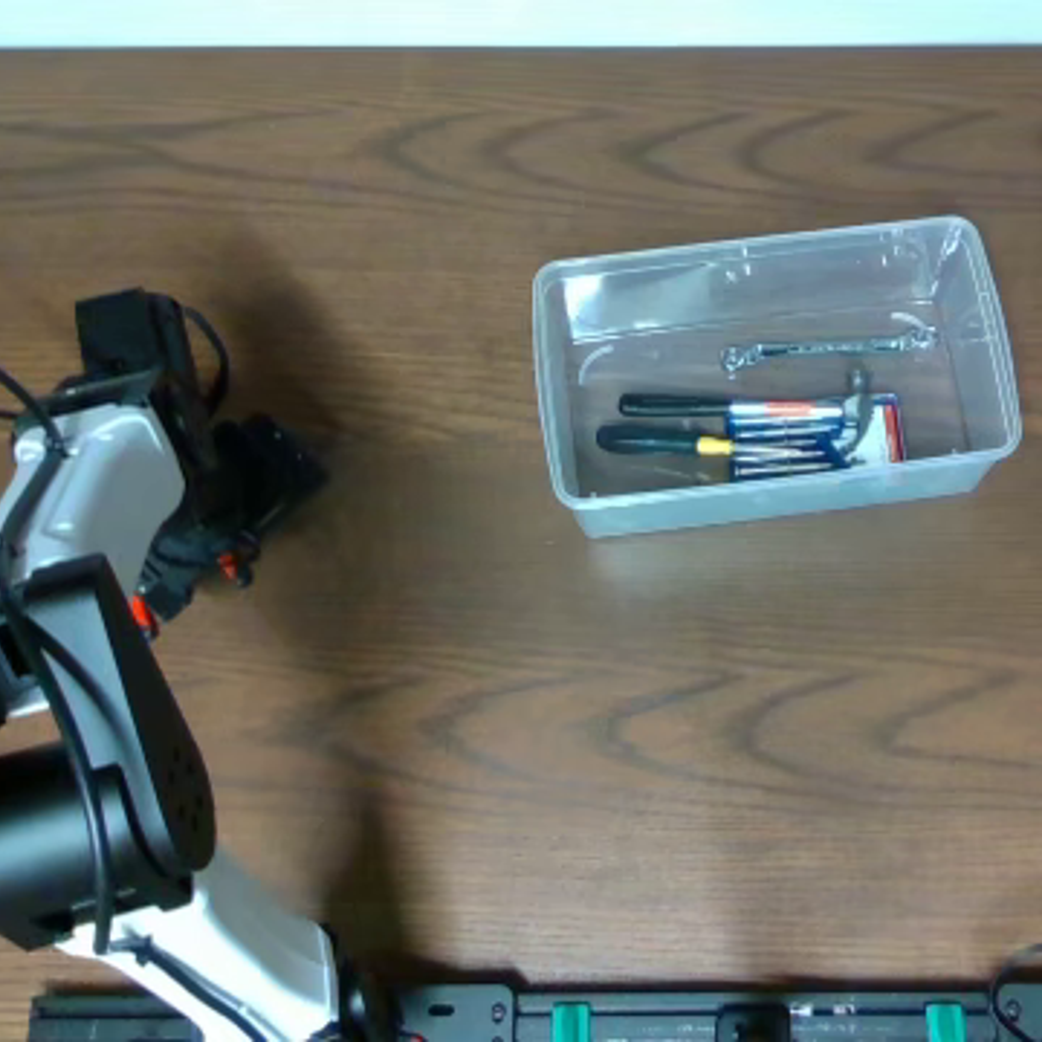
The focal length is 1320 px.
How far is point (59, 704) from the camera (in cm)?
46.7
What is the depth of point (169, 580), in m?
0.825
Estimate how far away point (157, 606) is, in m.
0.847
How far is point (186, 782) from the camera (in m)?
0.506
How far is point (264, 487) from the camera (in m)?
0.843
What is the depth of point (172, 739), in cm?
50.3
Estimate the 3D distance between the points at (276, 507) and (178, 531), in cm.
8.0
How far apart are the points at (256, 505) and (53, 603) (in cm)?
37.8
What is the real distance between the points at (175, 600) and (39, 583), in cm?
38.4
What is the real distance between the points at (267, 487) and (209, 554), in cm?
5.5
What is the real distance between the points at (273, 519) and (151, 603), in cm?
9.5
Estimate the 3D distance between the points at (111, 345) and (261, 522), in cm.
15.5
